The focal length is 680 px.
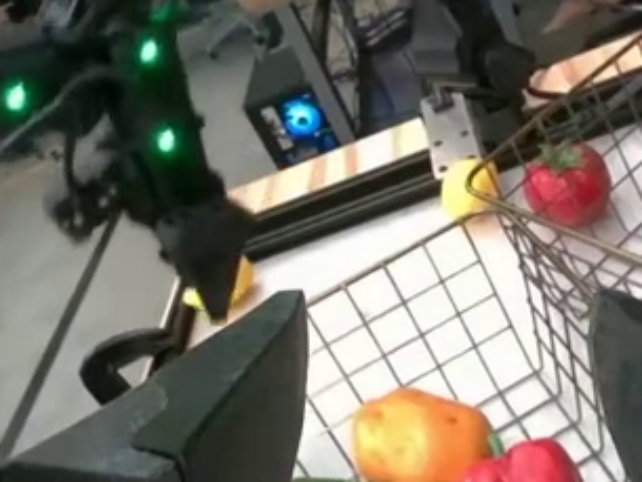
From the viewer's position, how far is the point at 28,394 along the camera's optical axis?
7.587ft

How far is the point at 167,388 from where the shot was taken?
75 millimetres

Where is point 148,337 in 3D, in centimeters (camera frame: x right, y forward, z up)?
(-15.9, 66.0, -9.0)

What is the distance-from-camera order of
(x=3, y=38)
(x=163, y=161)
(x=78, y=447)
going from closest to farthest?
1. (x=78, y=447)
2. (x=3, y=38)
3. (x=163, y=161)

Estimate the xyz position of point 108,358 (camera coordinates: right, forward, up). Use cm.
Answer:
(-19.7, 66.4, -10.9)

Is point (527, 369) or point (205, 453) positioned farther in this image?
point (527, 369)

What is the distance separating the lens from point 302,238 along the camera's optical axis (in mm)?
734

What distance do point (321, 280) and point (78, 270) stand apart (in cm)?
246.8

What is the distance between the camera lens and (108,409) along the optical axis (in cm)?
7.1

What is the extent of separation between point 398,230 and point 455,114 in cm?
16.8

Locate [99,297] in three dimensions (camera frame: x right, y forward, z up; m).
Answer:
(-0.820, 2.658, -0.210)

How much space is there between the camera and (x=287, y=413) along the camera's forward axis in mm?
92

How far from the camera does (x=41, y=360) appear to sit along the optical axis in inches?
97.18

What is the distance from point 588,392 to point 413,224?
273 mm

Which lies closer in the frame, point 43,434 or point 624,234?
point 624,234

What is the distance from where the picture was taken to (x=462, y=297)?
560mm

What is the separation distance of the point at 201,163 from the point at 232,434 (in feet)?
1.360

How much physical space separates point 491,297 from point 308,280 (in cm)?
20.1

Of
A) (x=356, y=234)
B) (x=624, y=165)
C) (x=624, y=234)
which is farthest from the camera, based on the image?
(x=356, y=234)

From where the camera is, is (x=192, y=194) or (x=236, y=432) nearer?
(x=236, y=432)

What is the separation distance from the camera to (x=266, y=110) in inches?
85.34

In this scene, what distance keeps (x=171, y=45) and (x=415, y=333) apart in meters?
0.286

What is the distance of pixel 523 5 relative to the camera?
113.19 inches
